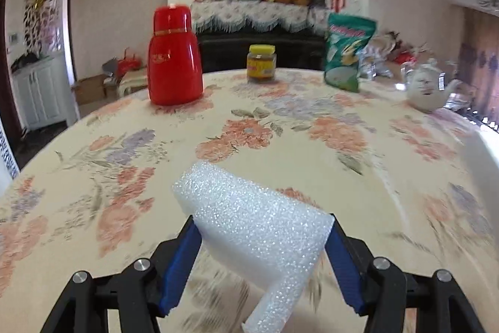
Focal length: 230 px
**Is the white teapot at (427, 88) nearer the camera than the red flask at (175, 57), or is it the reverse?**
red flask

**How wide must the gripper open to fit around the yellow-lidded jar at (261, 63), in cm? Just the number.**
8.6

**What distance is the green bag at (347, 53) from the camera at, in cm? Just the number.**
59.1

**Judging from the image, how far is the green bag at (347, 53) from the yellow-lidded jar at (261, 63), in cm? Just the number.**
25.7

